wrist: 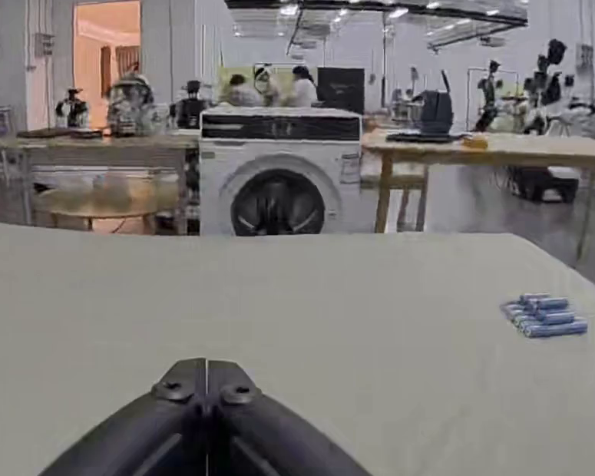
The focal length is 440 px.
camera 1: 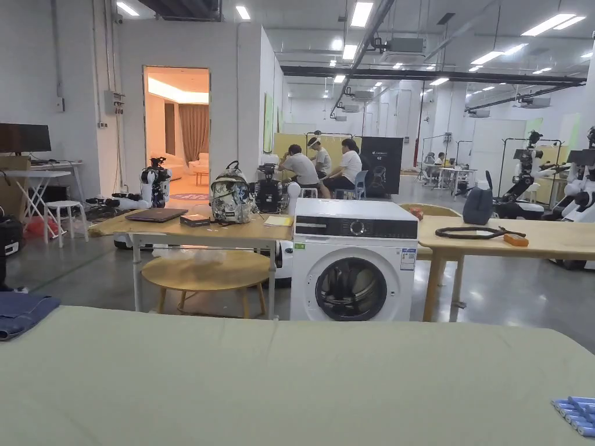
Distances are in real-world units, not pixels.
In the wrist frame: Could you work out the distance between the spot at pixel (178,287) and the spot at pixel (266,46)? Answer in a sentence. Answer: That's roughly 7.91 meters.
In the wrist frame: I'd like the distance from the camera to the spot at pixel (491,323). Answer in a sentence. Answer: The spot at pixel (491,323) sits about 0.72 meters away.
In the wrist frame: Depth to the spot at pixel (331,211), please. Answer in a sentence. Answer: Its depth is about 1.66 meters.
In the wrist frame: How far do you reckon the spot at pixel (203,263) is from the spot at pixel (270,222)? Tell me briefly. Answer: Somewhere around 0.76 meters.
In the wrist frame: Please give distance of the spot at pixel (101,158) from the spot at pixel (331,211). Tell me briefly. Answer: Looks like 0.93 meters.
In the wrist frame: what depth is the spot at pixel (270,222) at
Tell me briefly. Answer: Roughly 1.68 meters from the viewpoint.
